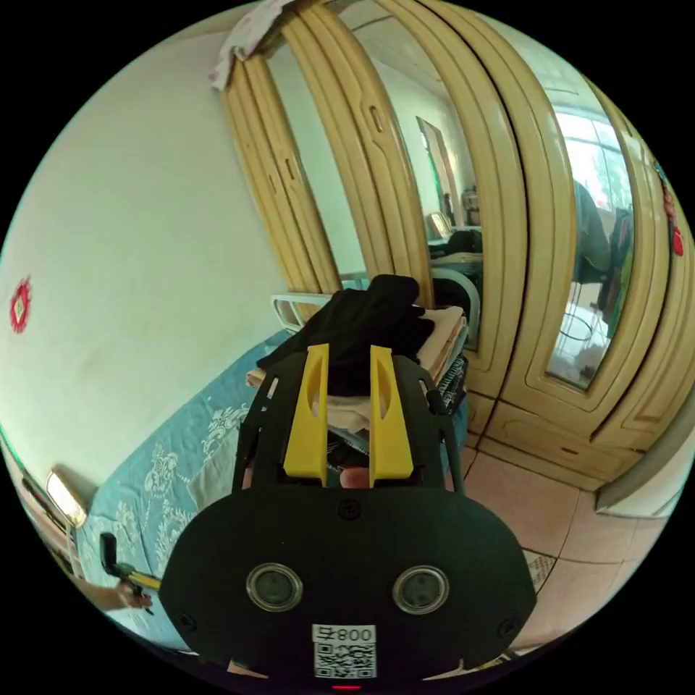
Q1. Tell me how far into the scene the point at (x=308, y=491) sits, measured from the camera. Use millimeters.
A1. 49 millimeters.

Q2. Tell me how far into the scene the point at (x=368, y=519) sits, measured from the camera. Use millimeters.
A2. 43 millimeters.

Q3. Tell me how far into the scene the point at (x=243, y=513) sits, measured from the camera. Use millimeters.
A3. 42 millimeters.

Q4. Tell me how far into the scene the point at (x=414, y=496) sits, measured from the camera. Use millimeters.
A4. 48 millimeters.

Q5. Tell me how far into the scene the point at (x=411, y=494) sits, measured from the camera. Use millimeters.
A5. 48 millimeters.

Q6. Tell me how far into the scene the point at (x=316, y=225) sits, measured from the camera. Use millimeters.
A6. 834 millimeters.

